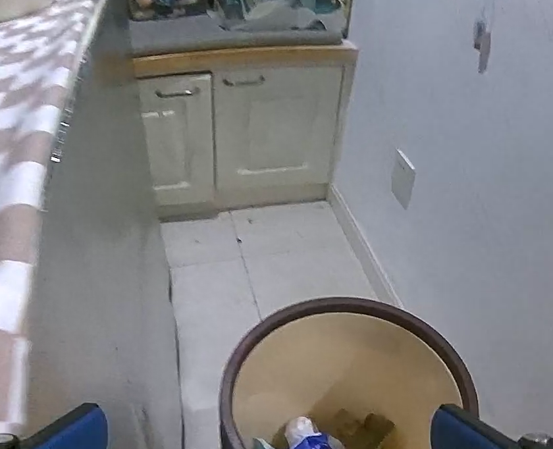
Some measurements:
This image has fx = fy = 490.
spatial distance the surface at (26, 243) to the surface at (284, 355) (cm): 38
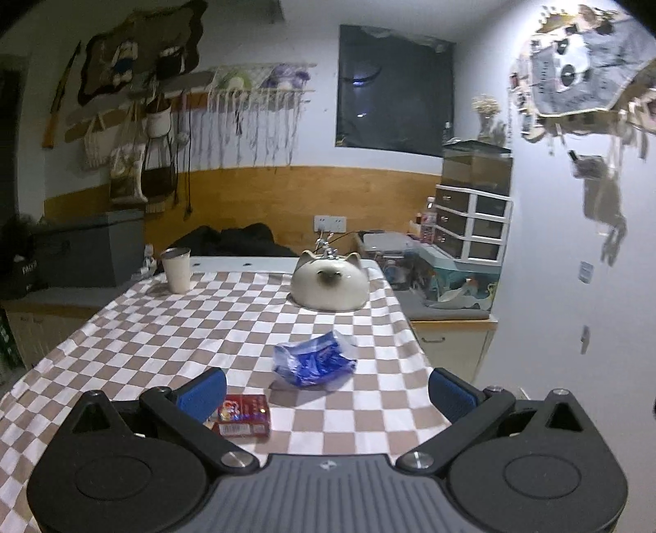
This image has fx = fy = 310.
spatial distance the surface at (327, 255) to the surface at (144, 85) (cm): 164
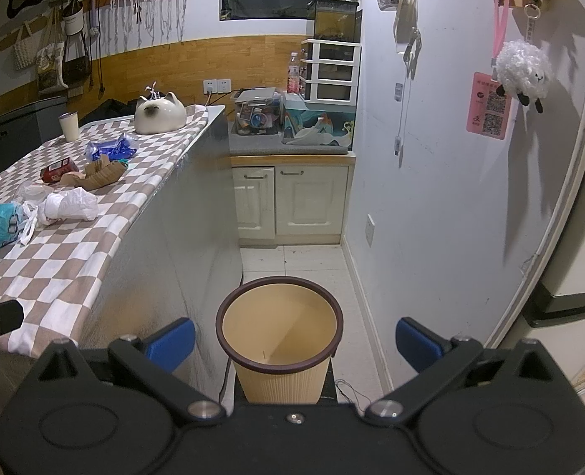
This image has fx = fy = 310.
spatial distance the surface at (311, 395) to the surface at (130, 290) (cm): 44
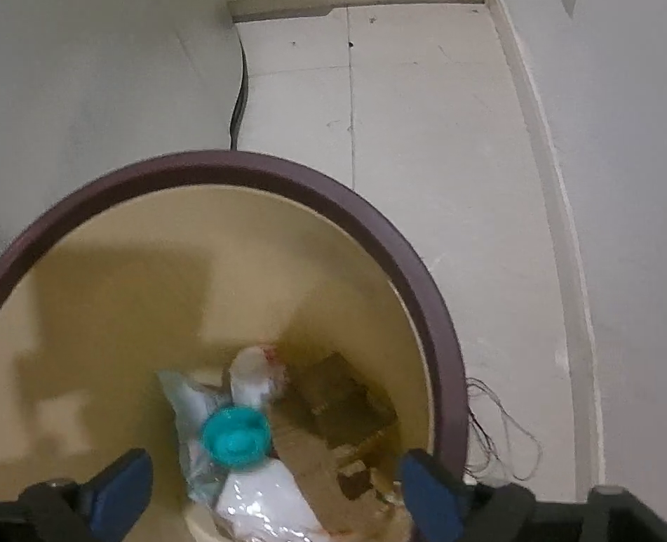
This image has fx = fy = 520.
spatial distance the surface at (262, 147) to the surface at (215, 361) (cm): 58
